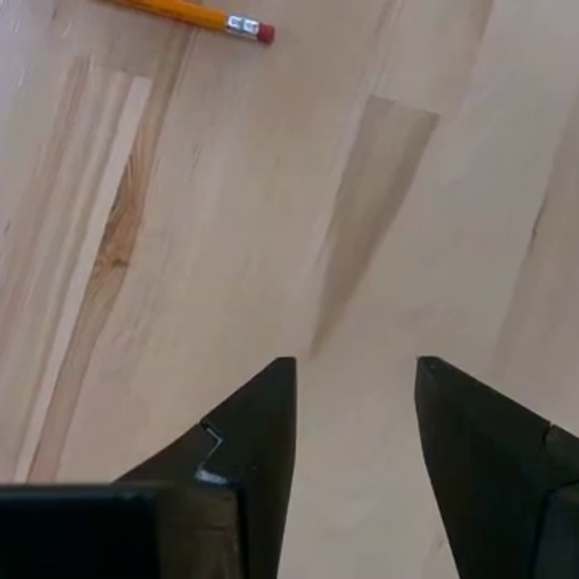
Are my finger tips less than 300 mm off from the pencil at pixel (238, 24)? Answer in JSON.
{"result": true}
